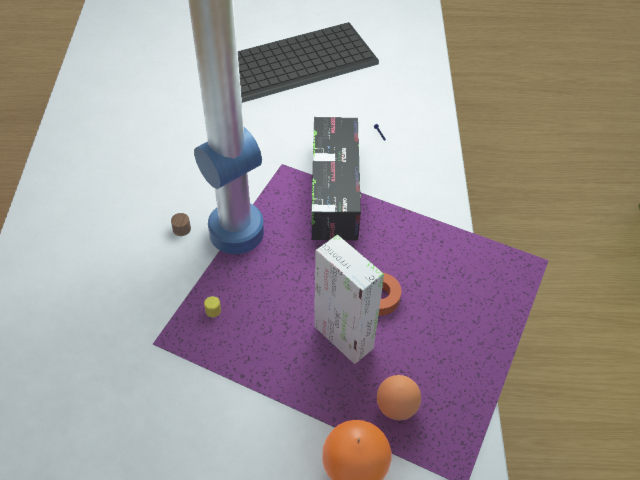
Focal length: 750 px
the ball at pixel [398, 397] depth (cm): 92.8
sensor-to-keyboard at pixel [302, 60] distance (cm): 139.6
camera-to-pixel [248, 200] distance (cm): 108.3
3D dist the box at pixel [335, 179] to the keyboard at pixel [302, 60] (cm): 36.1
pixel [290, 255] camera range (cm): 113.1
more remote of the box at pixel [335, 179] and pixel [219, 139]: box at pixel [335, 179]
